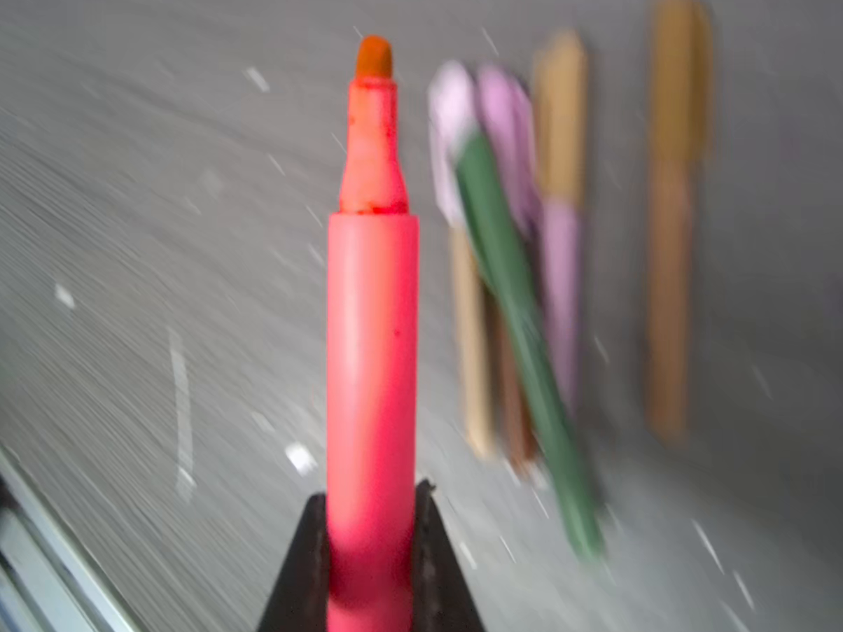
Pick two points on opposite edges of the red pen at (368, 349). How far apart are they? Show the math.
Physical size: about 1.3 cm
Endpoints: (328, 349), (415, 351)
Size in the image = sqrt((415 - 328)^2 + (351 - 349)^2) = 87 px
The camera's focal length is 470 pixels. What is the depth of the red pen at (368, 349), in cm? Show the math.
Depth = focal length * physical size / size in the image = 470 * 1.3 / 87 = 7.0 cm
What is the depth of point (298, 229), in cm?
22.7
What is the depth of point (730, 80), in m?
0.16
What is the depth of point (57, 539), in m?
0.27
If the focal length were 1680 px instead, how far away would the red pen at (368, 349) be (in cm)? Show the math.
Depth = focal length * physical size / size in the image = 1680 * 1.3 / 87 = 25.1 cm
